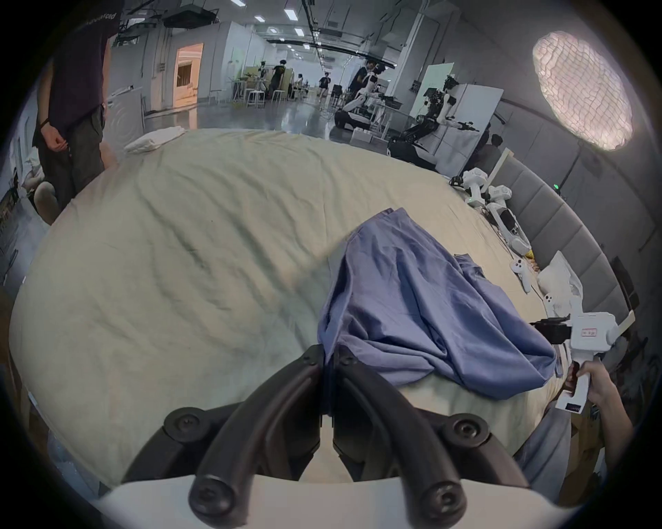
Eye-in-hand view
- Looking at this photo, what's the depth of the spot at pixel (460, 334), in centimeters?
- 25.6 cm
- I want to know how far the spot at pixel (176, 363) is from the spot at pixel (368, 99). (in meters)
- 4.398 m
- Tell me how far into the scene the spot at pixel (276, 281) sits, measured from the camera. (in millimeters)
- 255 mm
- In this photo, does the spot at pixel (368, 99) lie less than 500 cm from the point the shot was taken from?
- yes
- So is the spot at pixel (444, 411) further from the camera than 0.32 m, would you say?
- no
